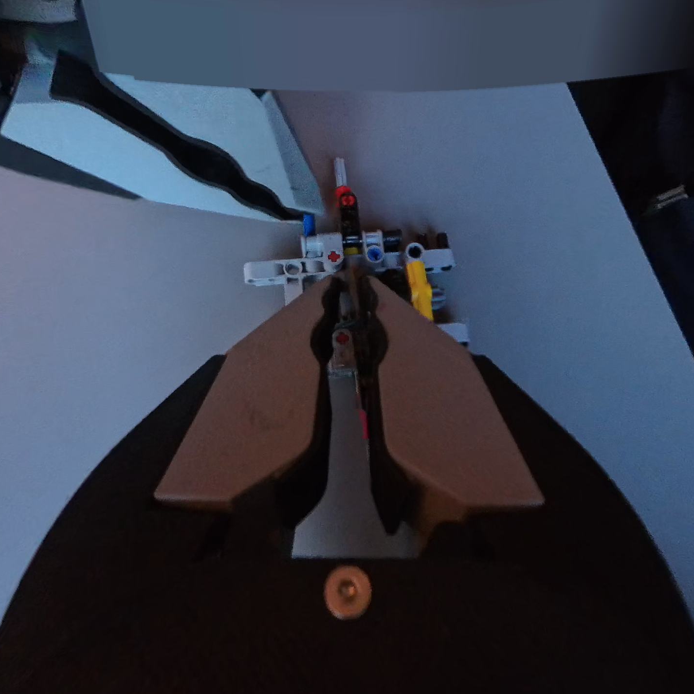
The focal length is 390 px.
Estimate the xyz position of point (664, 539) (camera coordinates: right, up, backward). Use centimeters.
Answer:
(12.6, -7.6, -16.1)

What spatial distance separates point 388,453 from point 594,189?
7.18 inches

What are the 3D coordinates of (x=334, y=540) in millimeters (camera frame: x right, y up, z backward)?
(-5, -74, -159)

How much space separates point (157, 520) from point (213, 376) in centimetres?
3.3

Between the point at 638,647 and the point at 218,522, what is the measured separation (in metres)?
0.06

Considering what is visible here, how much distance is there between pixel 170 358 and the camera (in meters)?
0.17

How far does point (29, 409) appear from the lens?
0.16 metres

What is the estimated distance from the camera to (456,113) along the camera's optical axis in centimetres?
18.6

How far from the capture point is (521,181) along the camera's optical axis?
0.18m

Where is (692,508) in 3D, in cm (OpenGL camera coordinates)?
(14.0, -6.4, -16.3)

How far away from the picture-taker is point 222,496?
0.07 m

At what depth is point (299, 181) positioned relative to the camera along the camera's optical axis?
14.1 centimetres

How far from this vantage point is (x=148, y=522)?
2.51 inches

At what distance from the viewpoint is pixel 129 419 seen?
16.4 cm

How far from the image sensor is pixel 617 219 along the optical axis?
0.18 meters

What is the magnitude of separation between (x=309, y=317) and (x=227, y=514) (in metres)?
0.06

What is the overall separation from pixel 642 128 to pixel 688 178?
5.0 centimetres

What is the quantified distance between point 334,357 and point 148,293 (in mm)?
89
